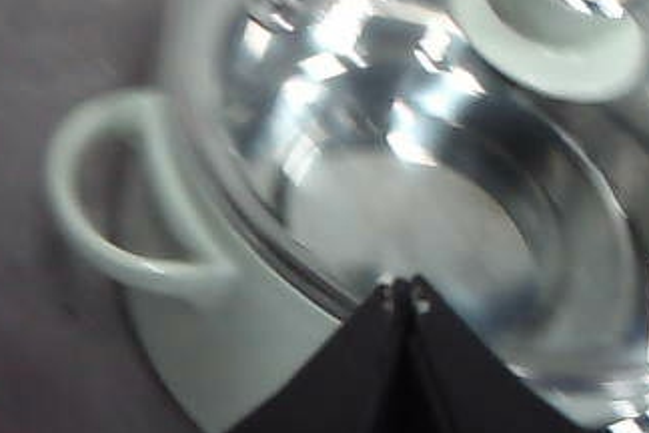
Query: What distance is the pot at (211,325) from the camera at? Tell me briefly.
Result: 28.3 cm.
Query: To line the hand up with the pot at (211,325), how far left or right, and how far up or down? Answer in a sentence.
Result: Shift 6.0 cm to the left and 8.6 cm down.
